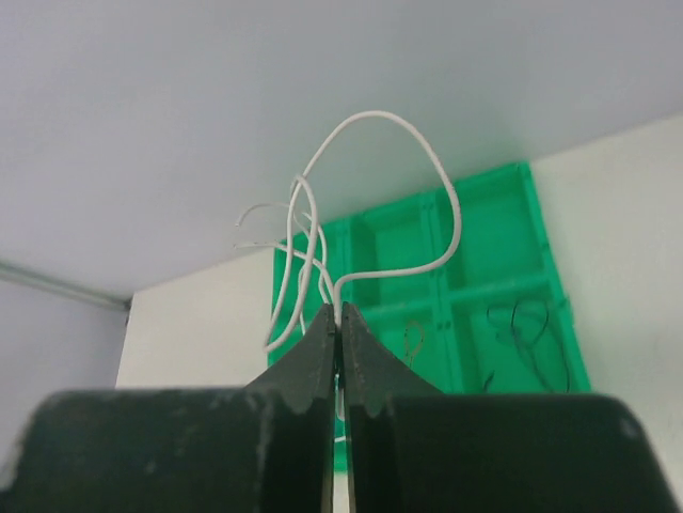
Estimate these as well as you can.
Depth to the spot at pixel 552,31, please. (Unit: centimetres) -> 37 centimetres
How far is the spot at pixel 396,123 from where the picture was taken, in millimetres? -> 471 millimetres
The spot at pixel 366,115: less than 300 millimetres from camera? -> no
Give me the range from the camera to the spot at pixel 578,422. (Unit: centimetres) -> 3 centimetres
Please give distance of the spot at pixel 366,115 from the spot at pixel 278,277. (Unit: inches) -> 11 inches
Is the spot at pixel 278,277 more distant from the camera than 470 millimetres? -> yes
